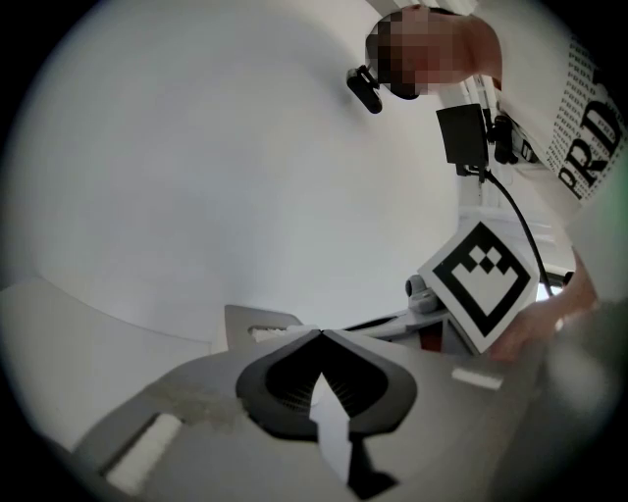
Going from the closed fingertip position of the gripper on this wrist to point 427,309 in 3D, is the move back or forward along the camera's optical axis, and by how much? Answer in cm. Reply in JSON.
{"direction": "back", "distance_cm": 2.6}

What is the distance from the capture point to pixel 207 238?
17.0cm

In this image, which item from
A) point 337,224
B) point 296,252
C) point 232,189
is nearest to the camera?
point 232,189

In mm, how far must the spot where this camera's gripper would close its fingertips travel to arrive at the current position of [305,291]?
161

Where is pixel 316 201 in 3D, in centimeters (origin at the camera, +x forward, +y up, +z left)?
(25.3, 8.9, 0.0)

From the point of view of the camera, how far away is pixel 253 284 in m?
0.21

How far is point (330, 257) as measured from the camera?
0.29 metres

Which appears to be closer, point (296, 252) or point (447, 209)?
point (296, 252)

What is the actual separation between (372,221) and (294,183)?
21.2 centimetres

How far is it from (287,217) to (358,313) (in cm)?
30.2

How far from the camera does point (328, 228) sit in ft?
0.91

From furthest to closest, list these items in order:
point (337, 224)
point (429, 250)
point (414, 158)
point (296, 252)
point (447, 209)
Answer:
point (447, 209) → point (429, 250) → point (414, 158) → point (337, 224) → point (296, 252)

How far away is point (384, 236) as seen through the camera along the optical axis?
381mm

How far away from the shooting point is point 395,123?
1.219ft

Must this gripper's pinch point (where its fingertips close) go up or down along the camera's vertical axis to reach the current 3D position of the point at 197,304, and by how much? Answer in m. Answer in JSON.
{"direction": "down", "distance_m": 0.021}

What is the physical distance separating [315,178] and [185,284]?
26.0 cm

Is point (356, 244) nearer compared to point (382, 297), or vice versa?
point (356, 244)

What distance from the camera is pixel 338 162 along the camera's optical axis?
0.27 metres

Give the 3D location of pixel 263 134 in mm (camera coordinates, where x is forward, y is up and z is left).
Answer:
(185, 180, 81)

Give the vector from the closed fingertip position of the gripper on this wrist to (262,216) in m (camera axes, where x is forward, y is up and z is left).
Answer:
(0.097, 0.106, 0.087)

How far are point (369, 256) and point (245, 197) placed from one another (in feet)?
0.98

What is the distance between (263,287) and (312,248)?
0.11 meters

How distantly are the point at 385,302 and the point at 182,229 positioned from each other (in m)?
0.52

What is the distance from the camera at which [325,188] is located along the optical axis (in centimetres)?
25.9

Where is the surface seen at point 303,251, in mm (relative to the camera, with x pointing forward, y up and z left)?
(253, 0, 22)

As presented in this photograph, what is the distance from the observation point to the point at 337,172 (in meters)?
0.27

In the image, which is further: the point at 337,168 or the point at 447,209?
the point at 447,209
